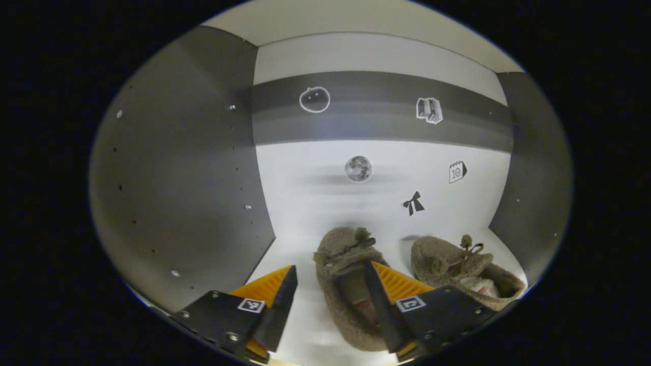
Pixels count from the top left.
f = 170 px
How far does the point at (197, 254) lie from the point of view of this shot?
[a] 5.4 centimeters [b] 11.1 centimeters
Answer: b
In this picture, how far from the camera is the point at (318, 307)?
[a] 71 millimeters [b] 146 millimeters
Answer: b
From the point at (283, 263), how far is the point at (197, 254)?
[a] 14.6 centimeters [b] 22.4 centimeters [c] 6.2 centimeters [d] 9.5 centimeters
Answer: a
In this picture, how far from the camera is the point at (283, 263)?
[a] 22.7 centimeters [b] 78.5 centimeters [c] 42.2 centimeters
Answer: a
